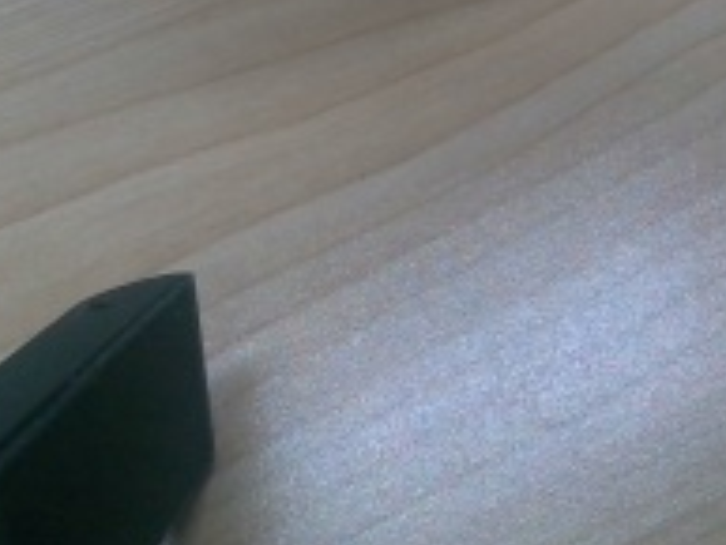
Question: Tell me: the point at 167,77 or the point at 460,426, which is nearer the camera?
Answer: the point at 460,426

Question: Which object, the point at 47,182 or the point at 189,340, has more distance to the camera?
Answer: the point at 47,182

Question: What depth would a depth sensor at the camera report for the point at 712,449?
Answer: 11.2 cm

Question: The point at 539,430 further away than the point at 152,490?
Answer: yes

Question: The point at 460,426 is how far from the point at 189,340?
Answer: 4.3 cm

